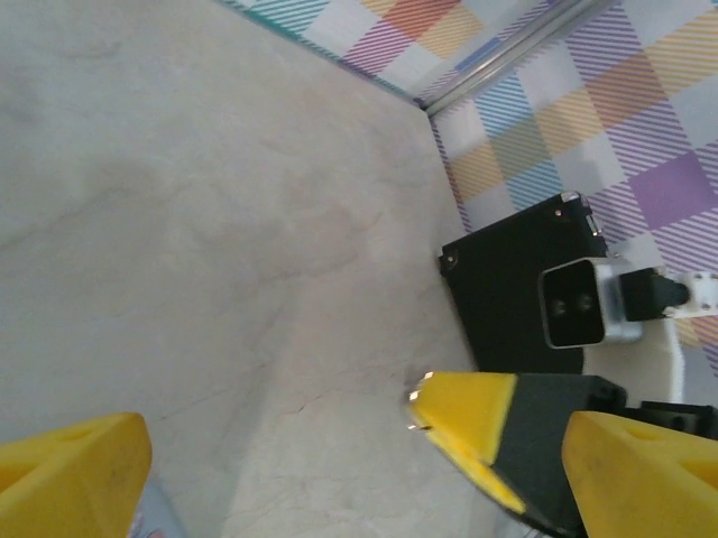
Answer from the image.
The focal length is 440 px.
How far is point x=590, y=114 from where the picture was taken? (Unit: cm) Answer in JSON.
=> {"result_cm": 71}
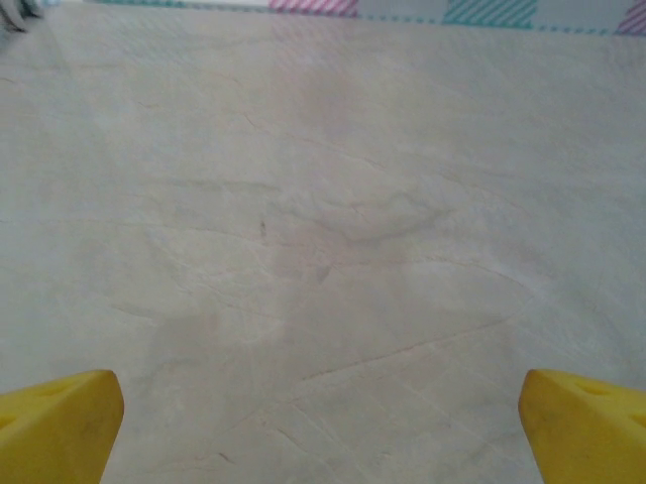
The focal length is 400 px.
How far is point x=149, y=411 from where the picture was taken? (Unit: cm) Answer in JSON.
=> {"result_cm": 15}
